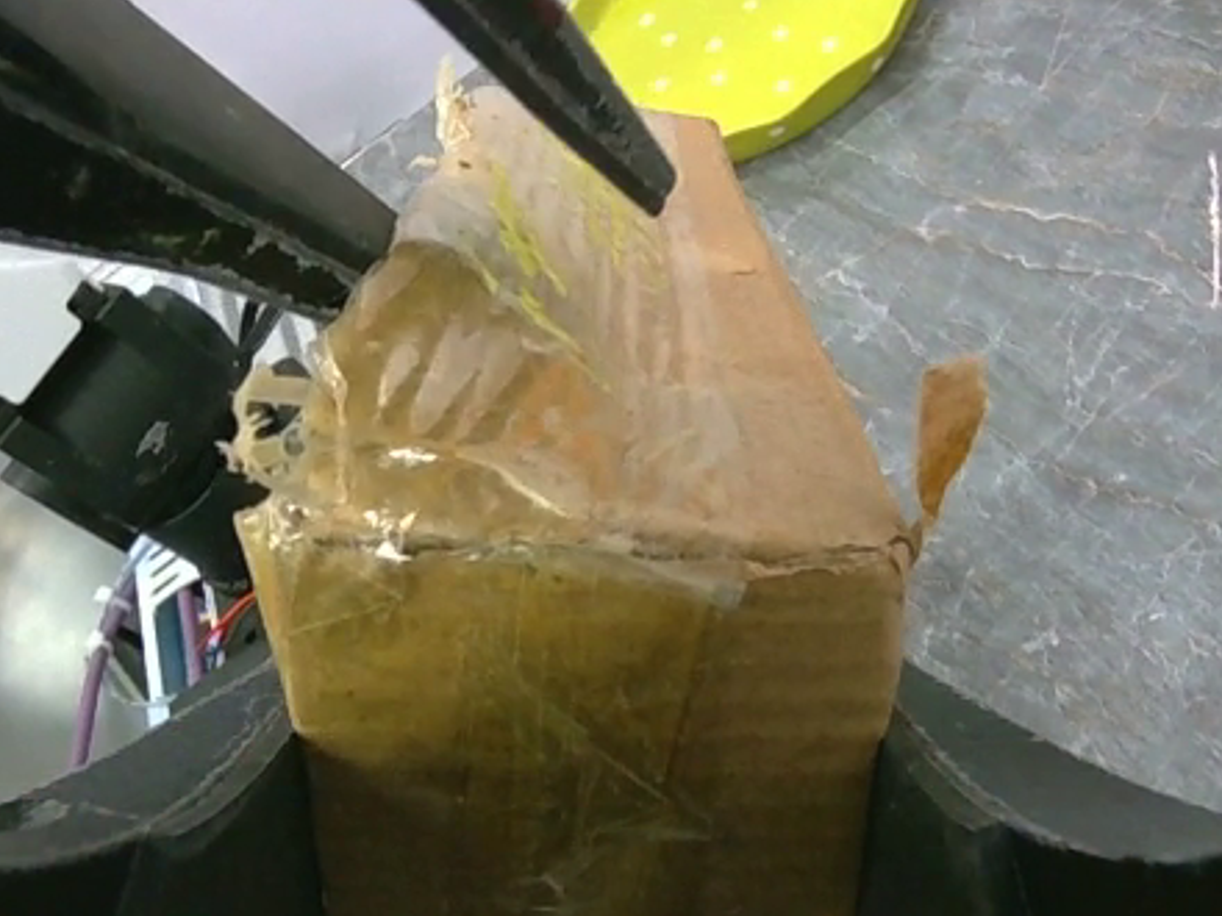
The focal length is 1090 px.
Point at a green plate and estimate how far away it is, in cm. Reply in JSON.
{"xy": [751, 15], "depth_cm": 52.2}
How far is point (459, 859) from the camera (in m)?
0.098
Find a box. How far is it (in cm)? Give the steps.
Location: (584, 548)
Endpoints: (262, 605), (901, 605)
Size in the image = 901 - 262 = 639 px
Real size ≈ 5.1 cm
Depth = focal length * real size / size in the image = 1090 * 5.1 / 639 = 8.7 cm
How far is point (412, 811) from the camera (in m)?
0.096
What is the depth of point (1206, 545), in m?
0.312
